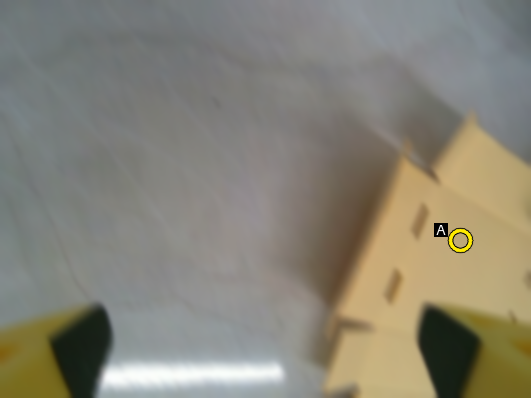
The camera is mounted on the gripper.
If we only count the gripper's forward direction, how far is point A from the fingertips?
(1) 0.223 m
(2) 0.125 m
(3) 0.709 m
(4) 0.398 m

2

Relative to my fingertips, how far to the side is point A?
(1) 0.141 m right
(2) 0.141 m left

1

